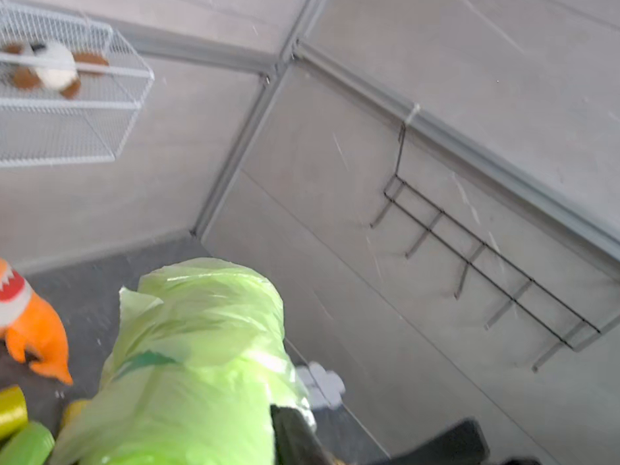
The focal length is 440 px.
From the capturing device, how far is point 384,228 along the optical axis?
0.89 meters

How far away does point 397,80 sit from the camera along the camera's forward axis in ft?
2.73

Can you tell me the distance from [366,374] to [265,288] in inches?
33.60

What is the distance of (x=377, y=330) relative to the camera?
927 millimetres

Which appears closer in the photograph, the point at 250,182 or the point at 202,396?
the point at 202,396

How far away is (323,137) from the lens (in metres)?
0.91

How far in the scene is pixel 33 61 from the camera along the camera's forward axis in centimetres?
36.7

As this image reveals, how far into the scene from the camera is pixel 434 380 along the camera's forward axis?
893 mm

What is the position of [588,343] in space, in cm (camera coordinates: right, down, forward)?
(37.6, 14.3, 78.2)

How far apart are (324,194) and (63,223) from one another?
20.17 inches

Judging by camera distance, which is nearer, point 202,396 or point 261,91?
point 202,396

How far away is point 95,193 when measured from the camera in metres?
0.73

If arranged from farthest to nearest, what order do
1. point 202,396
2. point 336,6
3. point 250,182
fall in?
point 250,182 → point 336,6 → point 202,396

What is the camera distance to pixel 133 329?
0.385 ft

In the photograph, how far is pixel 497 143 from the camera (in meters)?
0.78

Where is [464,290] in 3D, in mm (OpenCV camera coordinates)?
(240, 85, 844)

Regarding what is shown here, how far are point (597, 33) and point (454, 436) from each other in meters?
0.61

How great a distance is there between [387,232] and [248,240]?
31.5 cm

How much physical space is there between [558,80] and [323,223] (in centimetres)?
42.3

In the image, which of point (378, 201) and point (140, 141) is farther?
point (378, 201)

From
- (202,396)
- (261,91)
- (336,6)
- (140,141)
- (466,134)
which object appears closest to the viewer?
(202,396)

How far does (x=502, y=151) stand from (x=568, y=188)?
0.10m

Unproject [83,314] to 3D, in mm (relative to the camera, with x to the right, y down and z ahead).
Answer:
(-379, 133, 690)
